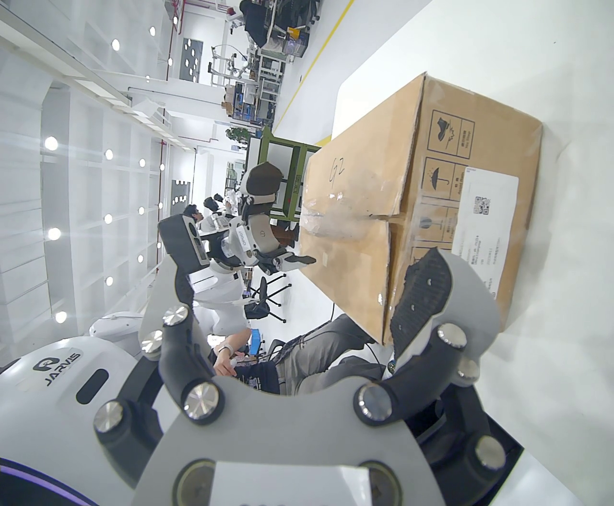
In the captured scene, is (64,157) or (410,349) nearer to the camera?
(410,349)

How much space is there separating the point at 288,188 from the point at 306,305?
56.11 inches

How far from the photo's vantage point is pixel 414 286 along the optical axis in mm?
88

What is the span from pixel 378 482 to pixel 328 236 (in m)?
0.32

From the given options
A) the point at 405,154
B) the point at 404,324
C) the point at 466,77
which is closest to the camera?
the point at 404,324

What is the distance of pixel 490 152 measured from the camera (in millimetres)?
205

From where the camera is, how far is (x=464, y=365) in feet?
0.22

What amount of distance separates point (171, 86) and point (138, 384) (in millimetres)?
7355

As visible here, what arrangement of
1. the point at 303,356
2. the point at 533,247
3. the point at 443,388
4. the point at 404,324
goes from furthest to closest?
1. the point at 303,356
2. the point at 533,247
3. the point at 404,324
4. the point at 443,388

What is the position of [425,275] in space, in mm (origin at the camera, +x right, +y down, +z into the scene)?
(47, 12, 86)

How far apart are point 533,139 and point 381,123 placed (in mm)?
156

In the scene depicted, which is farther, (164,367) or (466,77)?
(466,77)

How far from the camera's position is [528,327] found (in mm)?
225

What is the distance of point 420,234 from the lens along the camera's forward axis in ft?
0.67

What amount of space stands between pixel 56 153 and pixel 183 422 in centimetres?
601.8

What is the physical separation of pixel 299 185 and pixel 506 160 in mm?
1880

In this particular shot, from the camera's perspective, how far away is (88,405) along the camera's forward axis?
30.8 cm

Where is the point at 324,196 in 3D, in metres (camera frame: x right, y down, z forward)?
(0.035, -0.075, 0.368)

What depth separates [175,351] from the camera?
0.07m

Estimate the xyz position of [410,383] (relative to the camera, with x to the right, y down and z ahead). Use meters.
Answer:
(0.029, 0.038, 0.060)

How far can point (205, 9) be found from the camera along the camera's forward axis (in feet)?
17.33

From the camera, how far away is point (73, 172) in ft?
13.59

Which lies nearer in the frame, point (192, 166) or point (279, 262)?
point (279, 262)
